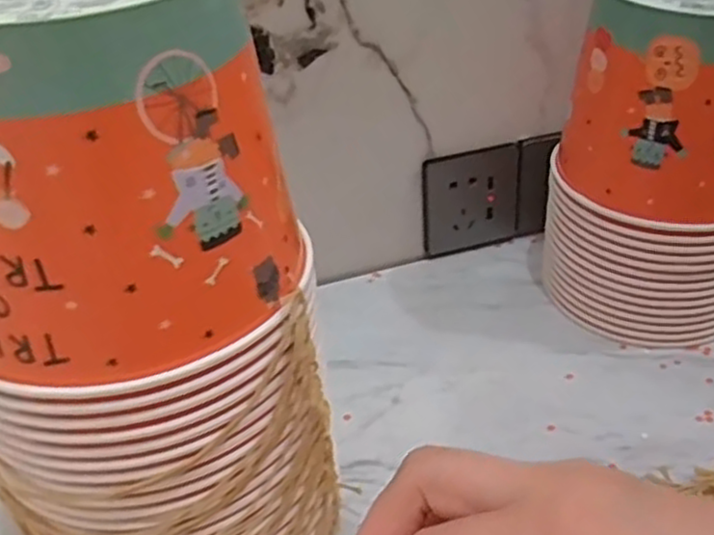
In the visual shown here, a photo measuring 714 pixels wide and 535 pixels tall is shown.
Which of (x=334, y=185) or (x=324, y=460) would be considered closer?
(x=324, y=460)

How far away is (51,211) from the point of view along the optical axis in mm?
258

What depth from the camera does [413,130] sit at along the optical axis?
0.575 meters

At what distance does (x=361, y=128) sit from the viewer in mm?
561

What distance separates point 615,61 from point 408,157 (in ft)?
0.610

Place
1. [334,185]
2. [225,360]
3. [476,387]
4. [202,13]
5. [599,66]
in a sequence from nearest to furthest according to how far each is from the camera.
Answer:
[202,13], [225,360], [599,66], [476,387], [334,185]

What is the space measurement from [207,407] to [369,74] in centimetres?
31.1

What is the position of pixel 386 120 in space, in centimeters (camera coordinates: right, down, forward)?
(2.4, -11.2, 56.3)

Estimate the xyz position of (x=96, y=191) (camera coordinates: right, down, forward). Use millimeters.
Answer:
(-86, -25, 258)

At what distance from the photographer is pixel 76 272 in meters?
0.270

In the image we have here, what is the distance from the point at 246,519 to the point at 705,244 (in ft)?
1.119

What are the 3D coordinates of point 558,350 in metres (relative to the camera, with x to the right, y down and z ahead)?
(0.150, 0.062, 0.535)

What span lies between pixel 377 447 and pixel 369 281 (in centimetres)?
17.5

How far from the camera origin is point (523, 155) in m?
0.613

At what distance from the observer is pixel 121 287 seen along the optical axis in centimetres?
27.6

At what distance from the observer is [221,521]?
0.349 metres

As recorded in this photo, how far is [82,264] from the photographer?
0.269 meters

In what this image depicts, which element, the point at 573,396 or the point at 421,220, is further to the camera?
the point at 421,220

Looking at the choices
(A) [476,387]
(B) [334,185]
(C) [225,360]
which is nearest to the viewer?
(C) [225,360]

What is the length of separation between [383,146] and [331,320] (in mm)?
140

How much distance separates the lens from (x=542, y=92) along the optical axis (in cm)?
59.3

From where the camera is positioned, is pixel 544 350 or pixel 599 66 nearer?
pixel 599 66

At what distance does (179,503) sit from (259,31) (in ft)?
1.016
